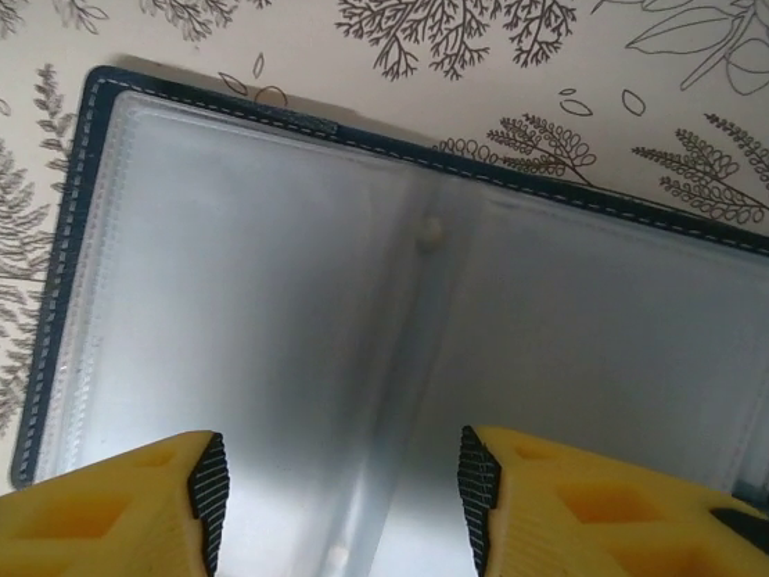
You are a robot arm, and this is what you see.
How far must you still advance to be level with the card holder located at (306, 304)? 0.025 m
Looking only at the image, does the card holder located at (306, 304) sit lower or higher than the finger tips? higher
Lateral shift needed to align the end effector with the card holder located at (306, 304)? left: 0.007 m
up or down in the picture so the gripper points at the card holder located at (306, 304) up
